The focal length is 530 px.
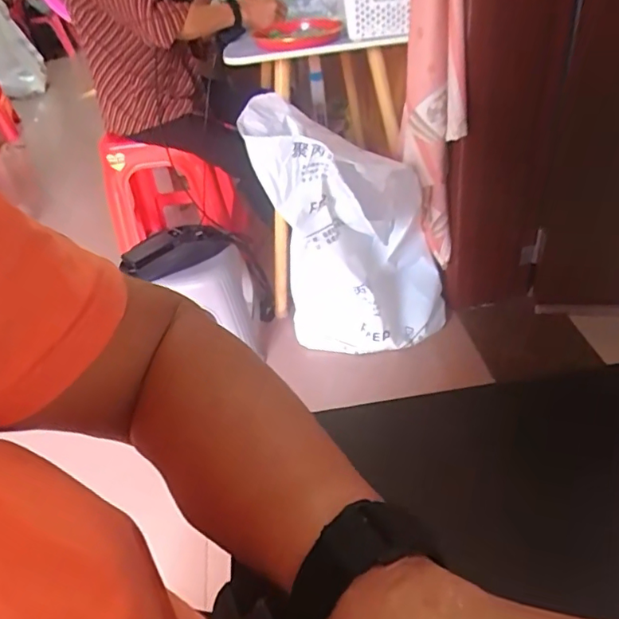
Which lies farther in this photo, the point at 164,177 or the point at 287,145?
the point at 164,177

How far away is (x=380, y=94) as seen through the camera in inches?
52.96

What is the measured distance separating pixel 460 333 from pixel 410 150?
1.906ft

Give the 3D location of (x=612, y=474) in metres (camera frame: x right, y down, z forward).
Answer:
(0.197, 0.107, 0.344)

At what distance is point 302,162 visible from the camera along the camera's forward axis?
46.48 inches

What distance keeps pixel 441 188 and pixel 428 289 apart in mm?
316

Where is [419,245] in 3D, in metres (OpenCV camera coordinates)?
(0.311, -0.181, 1.497)

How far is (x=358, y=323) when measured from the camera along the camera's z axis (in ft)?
4.613

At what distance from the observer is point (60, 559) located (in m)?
0.193

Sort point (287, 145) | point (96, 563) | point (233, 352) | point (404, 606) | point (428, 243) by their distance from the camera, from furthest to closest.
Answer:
point (428, 243)
point (287, 145)
point (233, 352)
point (96, 563)
point (404, 606)

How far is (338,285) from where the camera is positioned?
1.334 meters

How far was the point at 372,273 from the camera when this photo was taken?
1463 mm

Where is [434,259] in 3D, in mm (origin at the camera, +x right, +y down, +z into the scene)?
(357, -144, 1508)

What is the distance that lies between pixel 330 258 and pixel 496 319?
61.8cm

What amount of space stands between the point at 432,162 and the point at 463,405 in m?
1.006

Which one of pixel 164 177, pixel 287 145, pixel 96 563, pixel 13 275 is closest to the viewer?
pixel 96 563

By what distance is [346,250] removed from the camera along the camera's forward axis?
1446mm

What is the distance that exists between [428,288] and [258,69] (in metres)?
0.839

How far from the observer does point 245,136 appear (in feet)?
3.663

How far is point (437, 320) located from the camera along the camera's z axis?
149.9 centimetres

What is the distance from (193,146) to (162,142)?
0.083 metres

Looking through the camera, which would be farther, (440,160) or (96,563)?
(440,160)

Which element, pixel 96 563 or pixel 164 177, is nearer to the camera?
pixel 96 563
